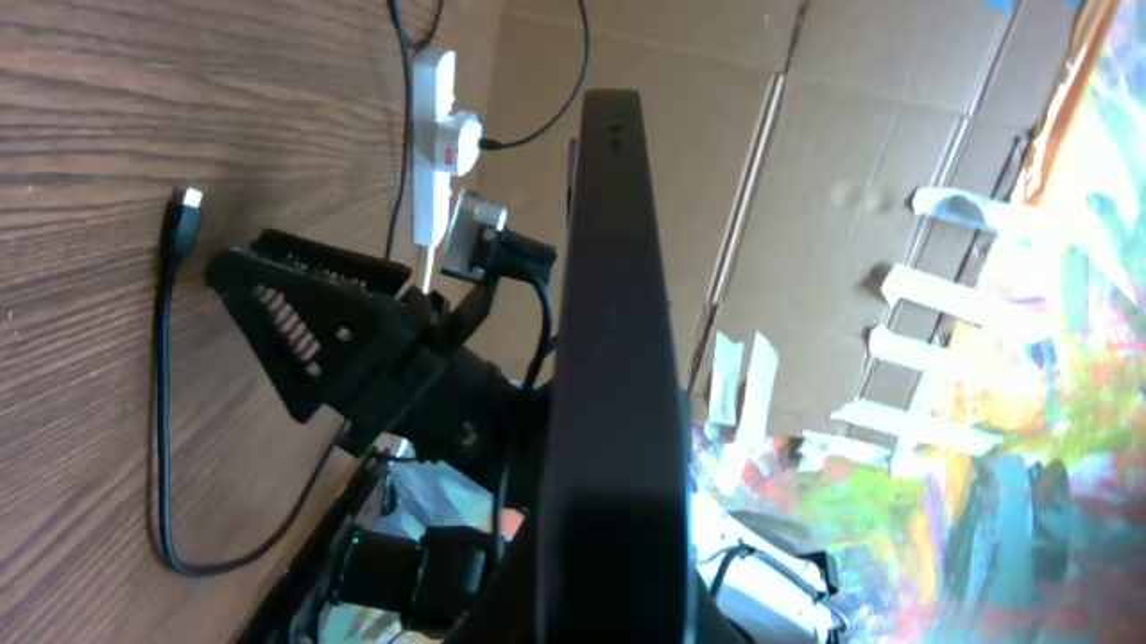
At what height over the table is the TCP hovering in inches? 7.1 inches
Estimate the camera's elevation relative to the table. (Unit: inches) 6.8 inches
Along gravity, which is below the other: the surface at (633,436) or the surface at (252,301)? the surface at (252,301)
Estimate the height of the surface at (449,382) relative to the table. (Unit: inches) 5.0 inches
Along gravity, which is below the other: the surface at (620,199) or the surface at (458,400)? the surface at (458,400)
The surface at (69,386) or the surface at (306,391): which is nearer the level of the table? the surface at (69,386)
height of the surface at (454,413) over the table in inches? 5.2 inches
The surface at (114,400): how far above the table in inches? 0.0 inches
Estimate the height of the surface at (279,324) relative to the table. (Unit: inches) 2.1 inches
